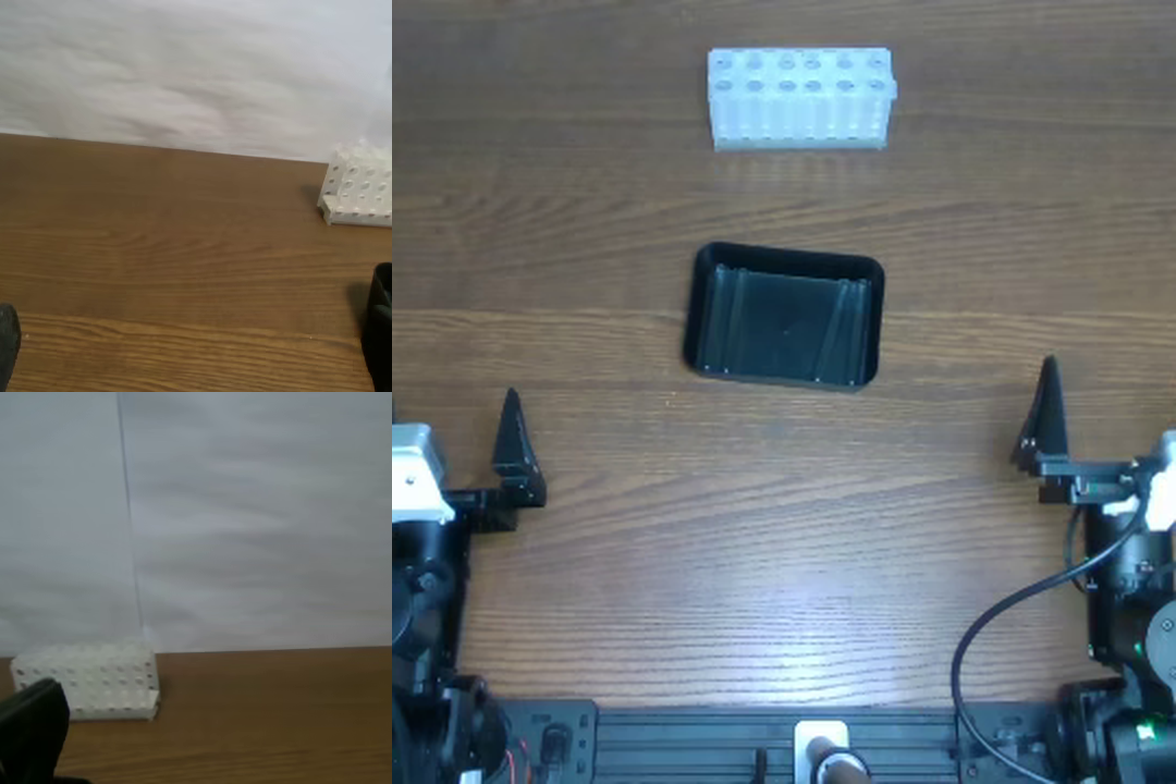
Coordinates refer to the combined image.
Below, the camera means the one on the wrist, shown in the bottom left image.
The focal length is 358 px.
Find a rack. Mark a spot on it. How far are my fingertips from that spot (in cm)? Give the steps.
Where the fingertips would meet: pixel (238, 700), depth ≈ 9.9 cm
Rack: pixel (87, 681), depth ≈ 47.4 cm
Forward = object depth - fingertip depth = 47.4 - 9.9 = 37.5 cm
Right of the fingertips ≈ -20.1 cm
Down from the fingertips ≈ 8.9 cm
Total distance = sqrt(forward^2 + right^2 + down^2) = sqrt(37.5^2 + (-20.1)^2 + 8.9^2) = 43.5 cm
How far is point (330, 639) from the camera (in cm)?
65.9
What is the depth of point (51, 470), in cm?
57.9
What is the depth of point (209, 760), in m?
0.410
